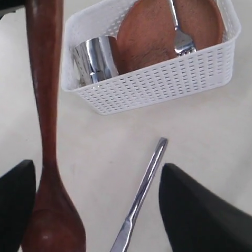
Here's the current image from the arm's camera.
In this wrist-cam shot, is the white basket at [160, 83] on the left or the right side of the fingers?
Right.
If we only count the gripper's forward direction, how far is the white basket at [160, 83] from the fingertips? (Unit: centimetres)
Approx. 21.5 cm.
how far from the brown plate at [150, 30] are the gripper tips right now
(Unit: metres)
Approx. 0.313 m.
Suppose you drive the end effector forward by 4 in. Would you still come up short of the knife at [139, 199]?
Yep.
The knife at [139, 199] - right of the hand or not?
Yep.
